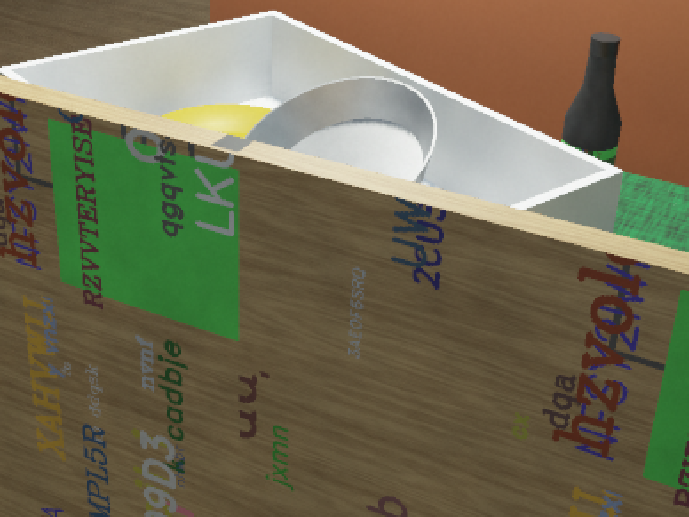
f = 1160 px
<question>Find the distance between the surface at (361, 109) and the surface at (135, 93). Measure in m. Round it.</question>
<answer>0.3</answer>
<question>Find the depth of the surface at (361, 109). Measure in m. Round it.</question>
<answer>1.4</answer>
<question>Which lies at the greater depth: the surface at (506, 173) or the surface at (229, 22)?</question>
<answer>surface at (229, 22)</answer>
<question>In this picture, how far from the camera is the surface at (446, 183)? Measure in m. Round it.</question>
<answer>1.4</answer>
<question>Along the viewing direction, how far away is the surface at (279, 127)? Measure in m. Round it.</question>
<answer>1.4</answer>
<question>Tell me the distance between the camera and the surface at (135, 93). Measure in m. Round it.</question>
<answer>1.5</answer>
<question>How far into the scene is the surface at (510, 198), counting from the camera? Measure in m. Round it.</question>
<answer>1.3</answer>
